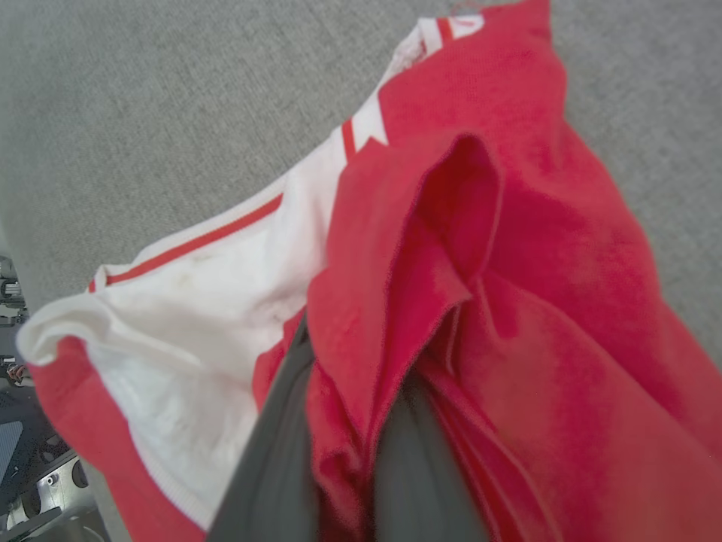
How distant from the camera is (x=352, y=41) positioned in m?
0.12

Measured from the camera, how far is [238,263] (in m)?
0.12

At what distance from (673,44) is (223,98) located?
0.14m

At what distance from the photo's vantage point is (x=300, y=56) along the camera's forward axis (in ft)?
0.40

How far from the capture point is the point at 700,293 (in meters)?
0.10

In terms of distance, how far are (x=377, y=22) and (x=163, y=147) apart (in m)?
0.09

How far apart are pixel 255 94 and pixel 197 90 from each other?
24 millimetres

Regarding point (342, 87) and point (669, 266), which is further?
point (342, 87)

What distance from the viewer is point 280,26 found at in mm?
123

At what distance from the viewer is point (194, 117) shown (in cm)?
13.1

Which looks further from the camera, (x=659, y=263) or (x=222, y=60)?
(x=222, y=60)

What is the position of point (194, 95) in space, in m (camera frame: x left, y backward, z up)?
(0.062, -0.131, 0.065)

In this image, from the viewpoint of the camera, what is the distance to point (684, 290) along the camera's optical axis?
3.79 inches

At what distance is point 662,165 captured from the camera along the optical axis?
0.331 feet

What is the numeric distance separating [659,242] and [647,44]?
0.06m

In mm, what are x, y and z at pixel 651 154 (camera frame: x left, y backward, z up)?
(-80, -102, 32)

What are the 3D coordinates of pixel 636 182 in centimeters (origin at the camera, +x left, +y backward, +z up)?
(-7.5, -10.1, 2.4)

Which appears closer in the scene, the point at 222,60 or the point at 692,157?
the point at 692,157

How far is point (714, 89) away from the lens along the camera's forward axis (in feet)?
0.34

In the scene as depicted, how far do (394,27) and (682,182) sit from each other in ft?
0.31

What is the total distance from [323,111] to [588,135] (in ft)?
0.26
